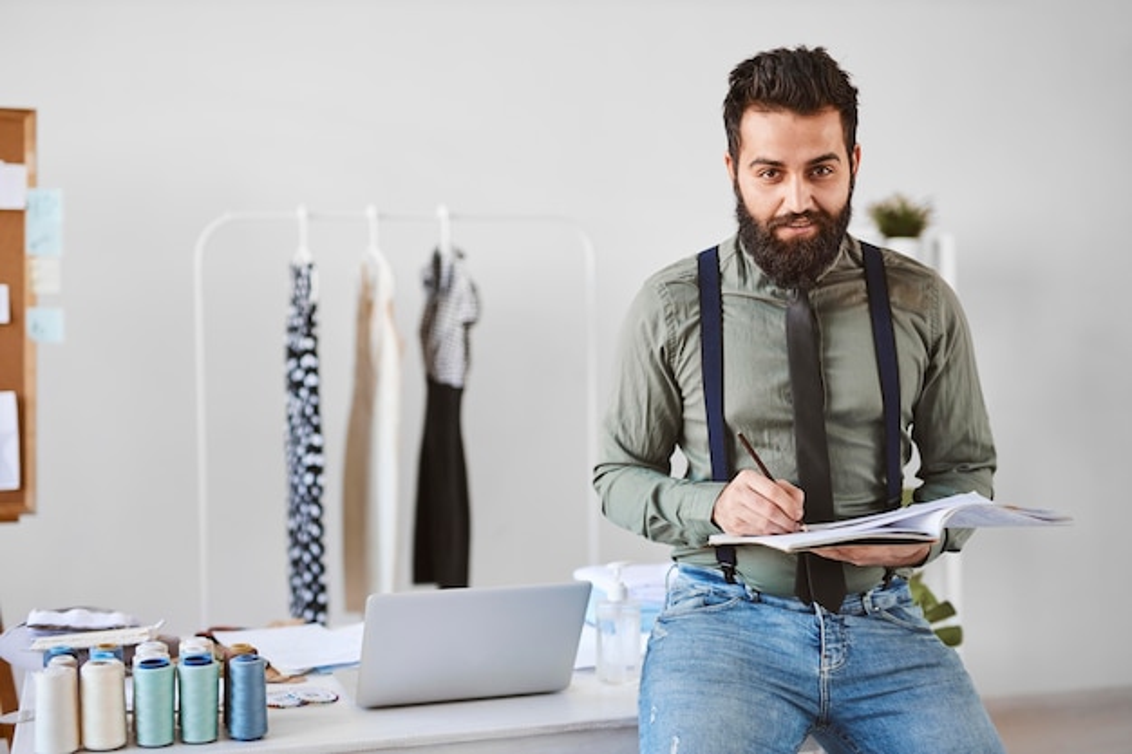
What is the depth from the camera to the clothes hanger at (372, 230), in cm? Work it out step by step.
Edges: (369, 204), (374, 256)
True span parallel to the image plane ≈ 11.2 cm
Span in pixels = √((374 - 369)² + (256 - 204)²) = 52 px
Focal length ≈ 2400 px
Depth = focal length · true span / span in pixels = 2400 · 11.2 / 52 = 516.9 cm
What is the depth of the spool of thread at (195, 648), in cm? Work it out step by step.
Edges: (178, 647), (213, 645)
True span parallel to the image plane ≈ 4.8 cm
Span in pixels = √((213 - 178)² + (647 - 645)²) = 35 px
Depth = focal length · true span / span in pixels = 2400 · 4.8 / 35 = 329.1 cm
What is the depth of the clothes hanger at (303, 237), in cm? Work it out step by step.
Edges: (303, 205), (303, 263)
True span parallel to the image plane ≈ 12.4 cm
Span in pixels = 263 - 205 = 58 px
Depth = focal length · true span / span in pixels = 2400 · 12.4 / 58 = 513.1 cm
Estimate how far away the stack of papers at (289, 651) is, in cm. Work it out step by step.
Edges: (216, 639), (364, 626)
True span parallel to the image plane ≈ 23.0 cm
Span in pixels = √((364 - 216)² + (639 - 626)²) = 149 px
Depth = focal length · true span / span in pixels = 2400 · 23.0 / 149 = 370.5 cm
